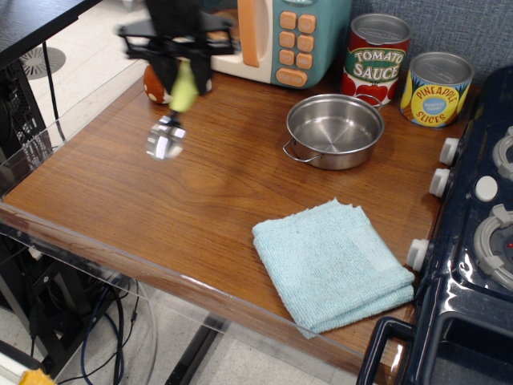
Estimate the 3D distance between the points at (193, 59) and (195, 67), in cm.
0.8
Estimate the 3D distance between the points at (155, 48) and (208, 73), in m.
0.049
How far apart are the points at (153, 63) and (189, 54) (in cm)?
3.2
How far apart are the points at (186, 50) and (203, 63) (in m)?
0.020
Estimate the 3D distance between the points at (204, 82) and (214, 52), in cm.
2.9
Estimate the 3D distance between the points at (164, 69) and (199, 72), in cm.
3.2
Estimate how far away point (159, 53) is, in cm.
41.7
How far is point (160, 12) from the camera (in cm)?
38.5
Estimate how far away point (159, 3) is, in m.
0.379
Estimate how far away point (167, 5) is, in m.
0.379
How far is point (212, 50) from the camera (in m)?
0.413
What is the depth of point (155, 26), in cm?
39.6
